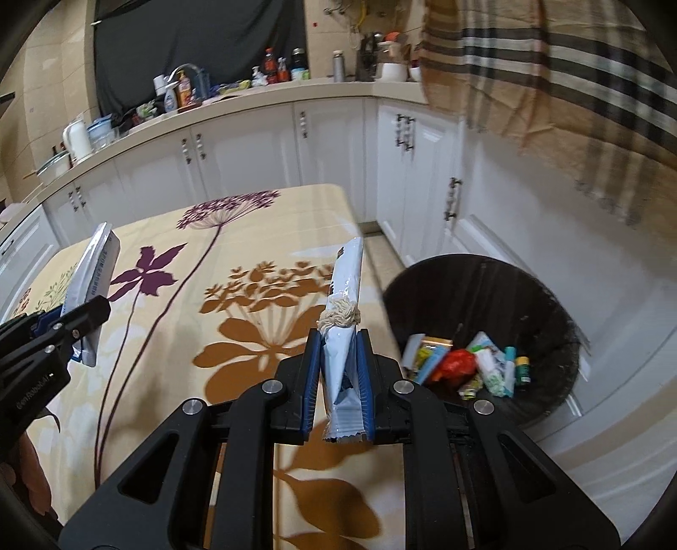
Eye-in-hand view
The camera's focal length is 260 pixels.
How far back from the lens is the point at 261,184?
107.6 cm
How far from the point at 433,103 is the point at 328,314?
50.8 cm
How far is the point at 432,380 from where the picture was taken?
32.1 cm
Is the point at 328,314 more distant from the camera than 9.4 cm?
Yes
